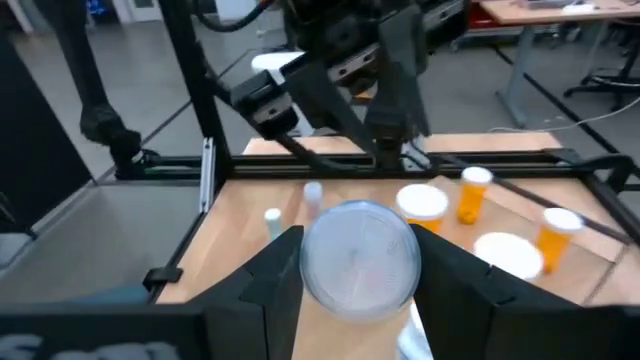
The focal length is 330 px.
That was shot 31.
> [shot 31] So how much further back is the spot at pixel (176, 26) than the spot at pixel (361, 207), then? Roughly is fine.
0.4 metres.
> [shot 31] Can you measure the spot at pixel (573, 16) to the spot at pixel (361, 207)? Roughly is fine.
2.6 metres.
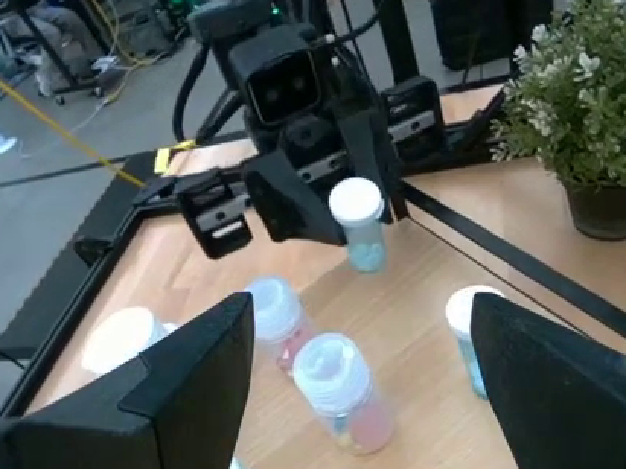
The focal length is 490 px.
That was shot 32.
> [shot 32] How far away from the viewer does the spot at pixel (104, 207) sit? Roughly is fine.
2.8 metres.
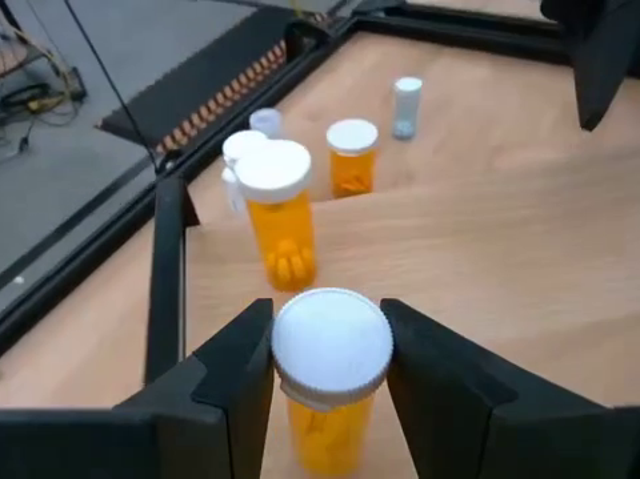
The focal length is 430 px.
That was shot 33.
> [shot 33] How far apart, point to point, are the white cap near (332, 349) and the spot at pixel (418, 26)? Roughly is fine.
0.6 metres.
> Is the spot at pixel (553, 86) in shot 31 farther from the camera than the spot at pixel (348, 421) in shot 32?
Yes.
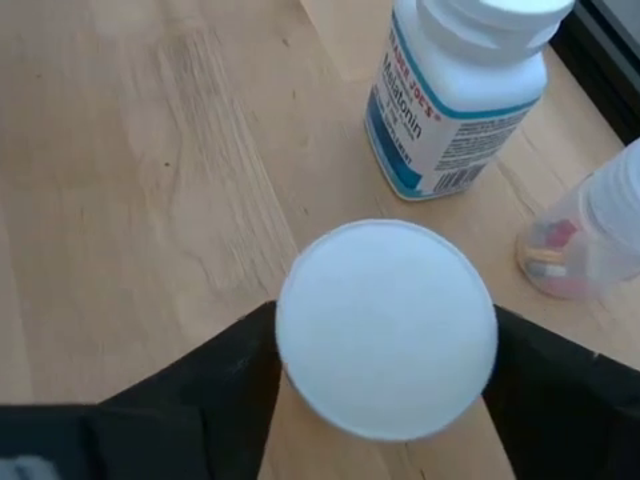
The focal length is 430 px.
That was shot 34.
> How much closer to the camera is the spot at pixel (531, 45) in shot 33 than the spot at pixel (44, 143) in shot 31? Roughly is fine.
1.4 metres.
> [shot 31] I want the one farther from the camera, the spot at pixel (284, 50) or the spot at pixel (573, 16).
The spot at pixel (284, 50).
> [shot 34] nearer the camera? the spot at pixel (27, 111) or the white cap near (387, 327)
The white cap near (387, 327).
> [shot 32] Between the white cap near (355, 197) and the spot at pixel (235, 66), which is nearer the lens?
The white cap near (355, 197).
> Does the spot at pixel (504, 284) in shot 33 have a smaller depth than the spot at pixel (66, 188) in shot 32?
Yes.
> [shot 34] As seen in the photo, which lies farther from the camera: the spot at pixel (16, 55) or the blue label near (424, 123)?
The spot at pixel (16, 55).
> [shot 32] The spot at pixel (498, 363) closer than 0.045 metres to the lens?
No.
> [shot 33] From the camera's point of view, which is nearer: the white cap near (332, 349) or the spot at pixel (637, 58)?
The white cap near (332, 349).
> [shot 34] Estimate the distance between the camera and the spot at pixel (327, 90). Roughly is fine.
0.2 metres.
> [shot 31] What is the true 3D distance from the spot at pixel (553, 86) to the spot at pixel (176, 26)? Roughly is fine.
3.4 metres.
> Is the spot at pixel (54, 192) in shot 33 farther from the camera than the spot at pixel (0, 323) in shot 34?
Yes.
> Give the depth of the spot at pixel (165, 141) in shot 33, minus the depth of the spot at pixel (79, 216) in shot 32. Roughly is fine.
-0.9 metres.
